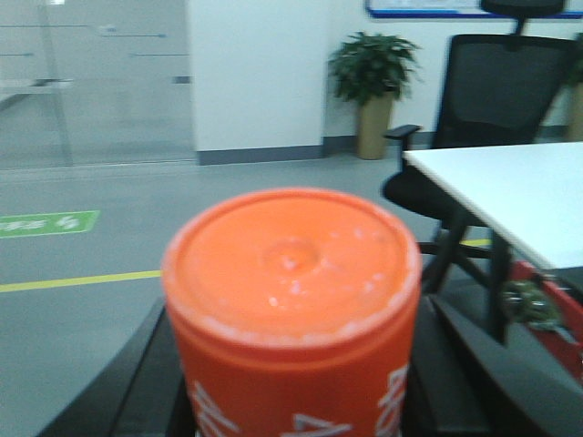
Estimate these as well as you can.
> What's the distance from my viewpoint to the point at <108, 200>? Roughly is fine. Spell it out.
two hundred eighty-four centimetres
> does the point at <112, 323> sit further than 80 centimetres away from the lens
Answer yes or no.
yes
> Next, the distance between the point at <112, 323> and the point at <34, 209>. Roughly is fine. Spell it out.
one hundred thirty-nine centimetres
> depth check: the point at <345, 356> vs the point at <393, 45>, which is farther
the point at <393, 45>
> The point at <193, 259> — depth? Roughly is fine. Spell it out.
eight centimetres
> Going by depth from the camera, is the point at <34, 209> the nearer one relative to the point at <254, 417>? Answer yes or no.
no
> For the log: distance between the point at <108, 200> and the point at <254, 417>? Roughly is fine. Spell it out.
two hundred ninety-nine centimetres
